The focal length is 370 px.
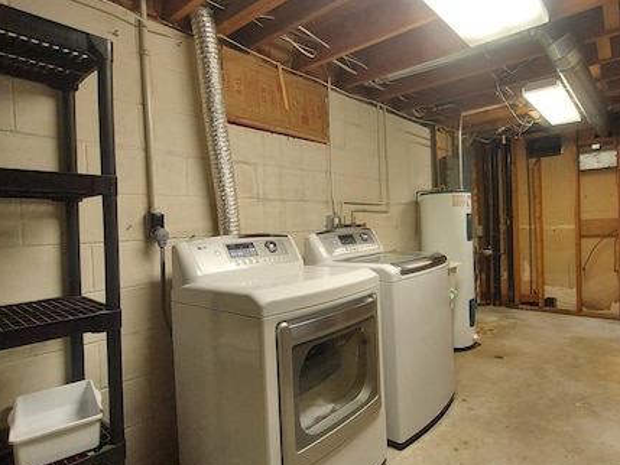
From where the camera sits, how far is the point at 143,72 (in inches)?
73.8

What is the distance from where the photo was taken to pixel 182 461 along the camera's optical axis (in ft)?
5.71

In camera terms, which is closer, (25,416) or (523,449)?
(25,416)

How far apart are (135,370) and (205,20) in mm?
1709

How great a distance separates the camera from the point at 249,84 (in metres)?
2.25

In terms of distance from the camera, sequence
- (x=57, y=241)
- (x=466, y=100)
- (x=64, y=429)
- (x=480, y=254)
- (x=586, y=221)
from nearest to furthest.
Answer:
(x=64, y=429), (x=57, y=241), (x=466, y=100), (x=586, y=221), (x=480, y=254)

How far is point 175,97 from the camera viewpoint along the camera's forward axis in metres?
1.99

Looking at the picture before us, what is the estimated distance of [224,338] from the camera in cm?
143

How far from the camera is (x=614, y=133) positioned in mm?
3814

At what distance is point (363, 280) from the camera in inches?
62.1

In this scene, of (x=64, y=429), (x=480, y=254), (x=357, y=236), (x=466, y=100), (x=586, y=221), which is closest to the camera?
(x=64, y=429)

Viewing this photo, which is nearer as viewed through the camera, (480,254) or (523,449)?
(523,449)

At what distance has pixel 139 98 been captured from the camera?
187 cm

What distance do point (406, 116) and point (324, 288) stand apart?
275cm

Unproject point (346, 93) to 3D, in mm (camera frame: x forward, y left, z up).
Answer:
(2909, -315, 1110)

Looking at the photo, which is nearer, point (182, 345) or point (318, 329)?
point (318, 329)

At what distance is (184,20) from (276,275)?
1421 mm

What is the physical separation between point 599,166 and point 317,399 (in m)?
4.53

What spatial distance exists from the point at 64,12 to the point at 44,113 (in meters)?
0.43

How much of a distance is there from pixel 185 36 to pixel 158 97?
379 mm

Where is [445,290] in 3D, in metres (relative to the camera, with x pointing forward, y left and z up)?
(2.22, -0.88, -0.37)

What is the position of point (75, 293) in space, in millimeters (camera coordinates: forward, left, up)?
(1646, 908, -245)

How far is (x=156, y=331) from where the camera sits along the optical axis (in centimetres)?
190
